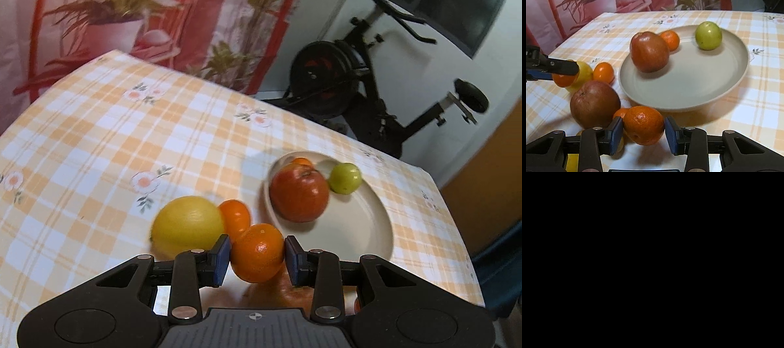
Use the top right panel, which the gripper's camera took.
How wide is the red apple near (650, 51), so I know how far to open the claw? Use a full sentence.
The span of the red apple near (650, 51) from edge to edge is 2.3 inches.
